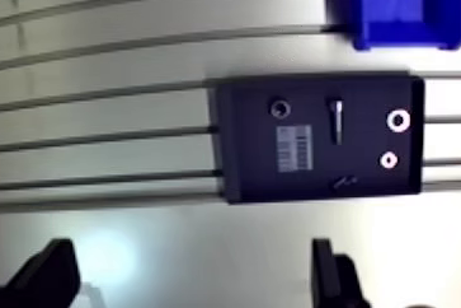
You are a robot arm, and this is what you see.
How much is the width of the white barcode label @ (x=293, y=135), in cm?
3.6
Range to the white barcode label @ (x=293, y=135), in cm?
51.1
